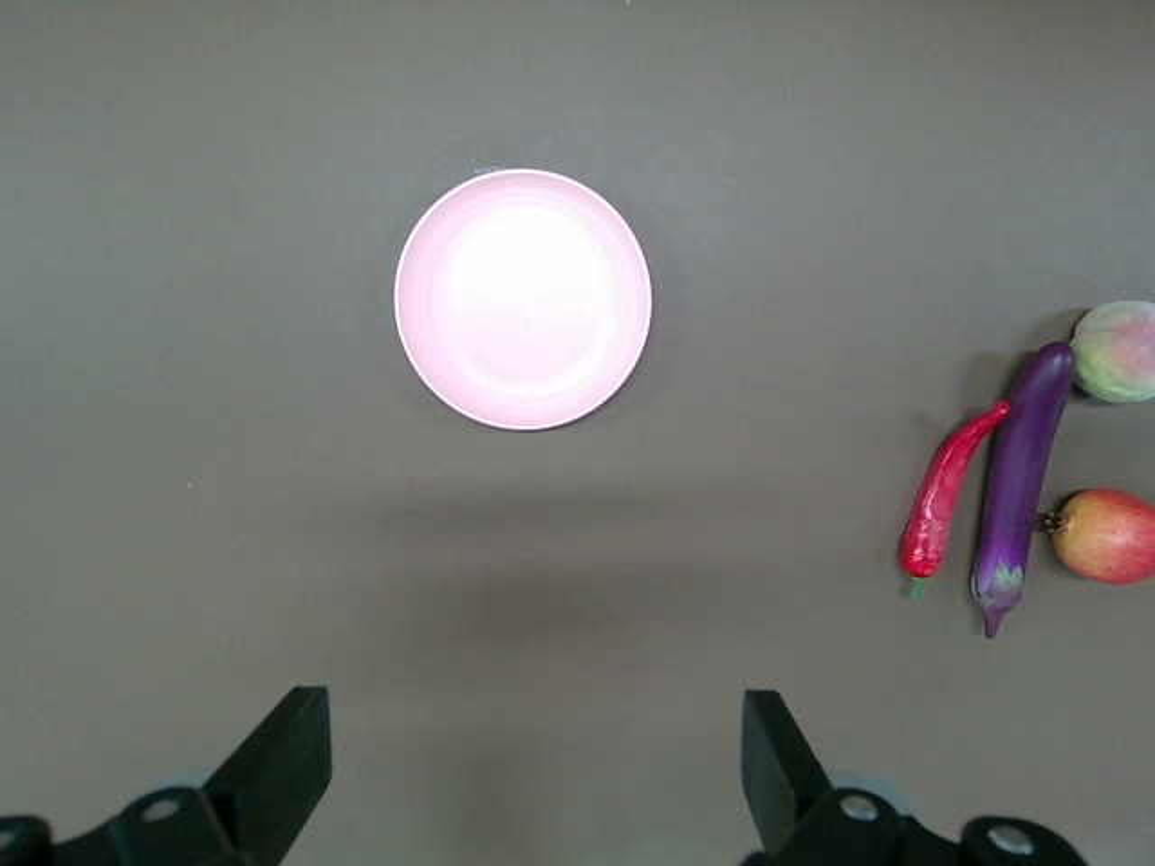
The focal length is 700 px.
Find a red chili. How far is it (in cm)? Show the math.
Pixel: (928, 527)
Edge pixels: (909, 573), (978, 418)
Apparent size = sqrt((978 - 909)**2 + (573 - 418)**2) = 170 px
Actual size ~ 13.9 cm
Depth = focal length * actual size / apparent size = 700 * 13.9 / 170 = 57.2 cm
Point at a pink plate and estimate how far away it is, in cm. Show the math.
Pixel: (524, 278)
Edge pixels: (523, 170), (523, 428)
Apparent size = 428 - 170 = 258 px
Actual size ~ 19.7 cm
Depth = focal length * actual size / apparent size = 700 * 19.7 / 258 = 53.4 cm
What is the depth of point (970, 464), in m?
0.596
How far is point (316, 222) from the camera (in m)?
0.553
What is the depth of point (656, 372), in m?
0.576
